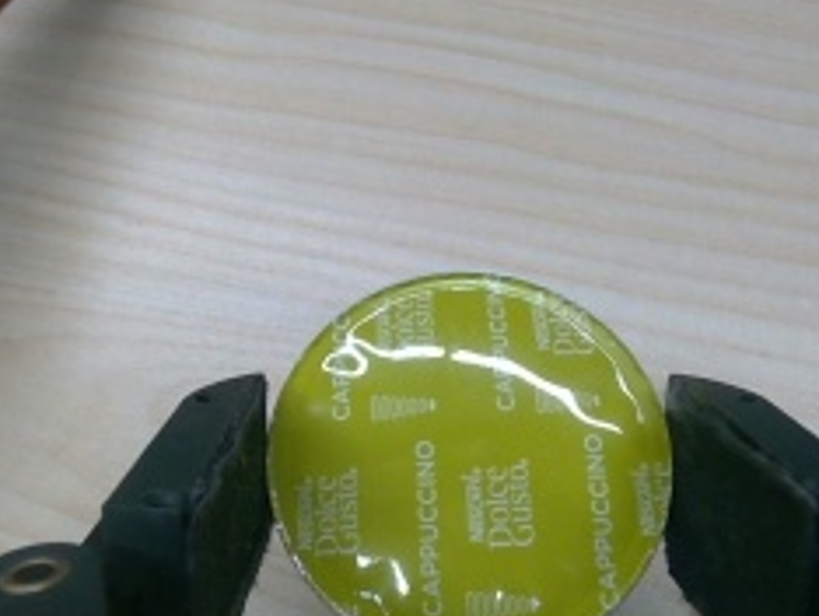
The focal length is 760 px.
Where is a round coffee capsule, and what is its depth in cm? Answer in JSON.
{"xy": [470, 467], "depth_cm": 8.6}
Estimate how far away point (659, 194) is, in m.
0.178
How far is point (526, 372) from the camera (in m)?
0.089
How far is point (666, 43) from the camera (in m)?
0.198
